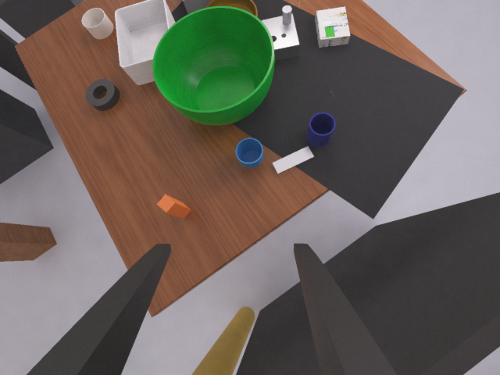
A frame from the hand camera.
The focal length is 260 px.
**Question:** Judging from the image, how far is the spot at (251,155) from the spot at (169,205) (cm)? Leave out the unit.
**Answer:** 17.4

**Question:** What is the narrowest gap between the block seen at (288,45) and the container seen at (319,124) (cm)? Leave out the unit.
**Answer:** 16.2

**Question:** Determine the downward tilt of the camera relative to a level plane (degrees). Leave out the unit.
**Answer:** 74

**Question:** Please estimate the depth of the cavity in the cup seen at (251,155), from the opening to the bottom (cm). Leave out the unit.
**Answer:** 4.0

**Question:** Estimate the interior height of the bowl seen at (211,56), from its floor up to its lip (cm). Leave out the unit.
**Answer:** 9.9

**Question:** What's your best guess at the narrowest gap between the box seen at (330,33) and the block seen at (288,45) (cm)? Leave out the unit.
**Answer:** 4.3

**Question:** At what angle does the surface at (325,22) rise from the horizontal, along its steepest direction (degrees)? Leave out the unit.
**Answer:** 0

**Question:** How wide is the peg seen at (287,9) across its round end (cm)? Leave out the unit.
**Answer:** 1.8

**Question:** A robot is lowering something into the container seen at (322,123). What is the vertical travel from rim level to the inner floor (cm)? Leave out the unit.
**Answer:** 4.5

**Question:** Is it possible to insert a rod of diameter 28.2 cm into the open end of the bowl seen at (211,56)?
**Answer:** Nope

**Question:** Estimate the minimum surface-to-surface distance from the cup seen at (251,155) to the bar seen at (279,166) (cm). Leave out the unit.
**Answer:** 1.9

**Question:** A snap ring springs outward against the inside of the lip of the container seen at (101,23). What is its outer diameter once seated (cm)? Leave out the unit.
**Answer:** 5.3

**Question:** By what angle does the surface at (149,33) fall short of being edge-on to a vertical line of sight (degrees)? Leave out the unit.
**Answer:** 90

